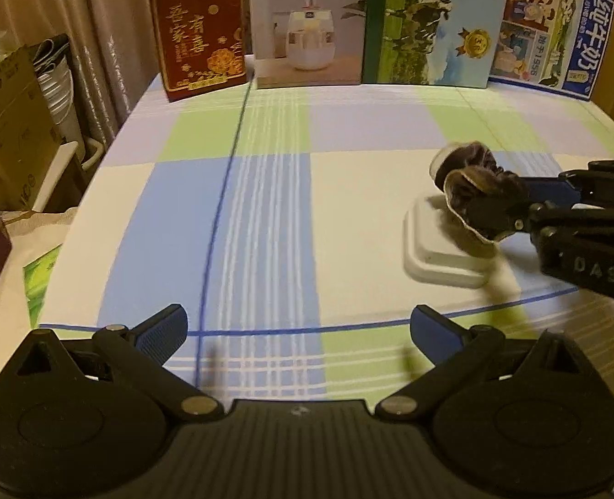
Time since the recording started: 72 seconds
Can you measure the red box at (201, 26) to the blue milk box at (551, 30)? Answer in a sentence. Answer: Taking depth into account, the red box at (201, 26) and the blue milk box at (551, 30) are 52.1 centimeters apart.
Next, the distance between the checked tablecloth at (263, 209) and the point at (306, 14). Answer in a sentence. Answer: The distance from the checked tablecloth at (263, 209) to the point at (306, 14) is 23.9 centimeters.
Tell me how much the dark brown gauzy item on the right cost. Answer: I can't tell its price from the photo.
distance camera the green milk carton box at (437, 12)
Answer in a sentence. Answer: The distance between the camera and the green milk carton box at (437, 12) comes out to 32.0 centimeters.
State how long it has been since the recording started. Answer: It has been 72 seconds since the recording started.
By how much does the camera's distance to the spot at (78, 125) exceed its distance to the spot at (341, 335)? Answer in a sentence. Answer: Relative to the spot at (341, 335), the spot at (78, 125) is further back by 89.0 centimeters.
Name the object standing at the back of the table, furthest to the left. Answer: A dark red box with gold designs
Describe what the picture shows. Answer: A robot gripper reaches over a table with a pastel checked cloth, where another black gripper on the right is by a dark brown gauzy item and a white rounded square object, with several colorful boxes lined up at the back.
